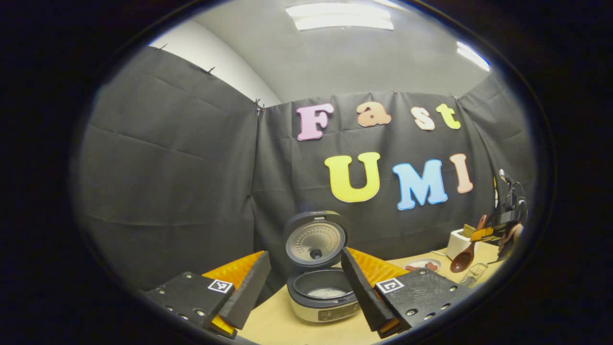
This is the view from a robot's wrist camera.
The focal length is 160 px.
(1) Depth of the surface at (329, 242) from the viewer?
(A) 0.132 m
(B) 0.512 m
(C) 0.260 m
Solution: B
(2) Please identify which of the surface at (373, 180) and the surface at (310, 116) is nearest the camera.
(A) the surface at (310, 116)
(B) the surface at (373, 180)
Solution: B
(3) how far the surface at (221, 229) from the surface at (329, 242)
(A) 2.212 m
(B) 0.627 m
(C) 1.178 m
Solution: B
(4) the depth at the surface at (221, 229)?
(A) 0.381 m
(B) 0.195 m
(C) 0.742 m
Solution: C
